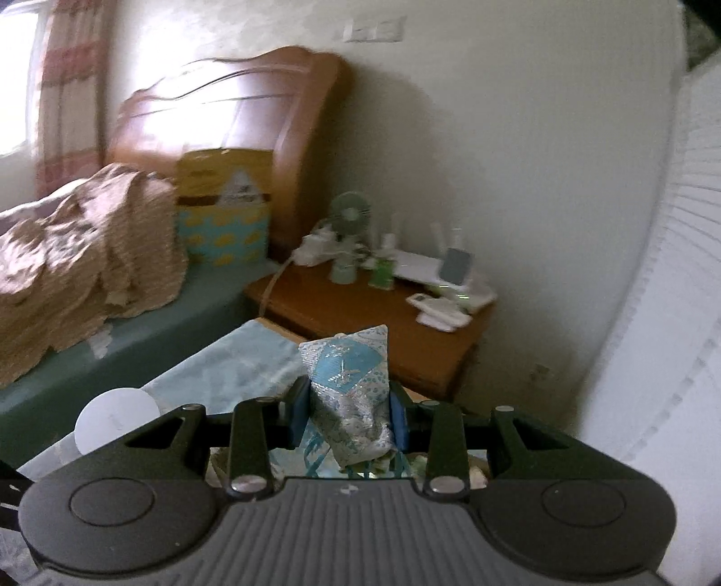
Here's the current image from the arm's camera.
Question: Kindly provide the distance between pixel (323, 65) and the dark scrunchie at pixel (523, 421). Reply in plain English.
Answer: There isn't a dark scrunchie in this view.

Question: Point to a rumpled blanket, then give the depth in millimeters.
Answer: (84, 253), 576 mm

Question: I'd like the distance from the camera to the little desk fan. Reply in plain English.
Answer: About 717 mm from the camera.

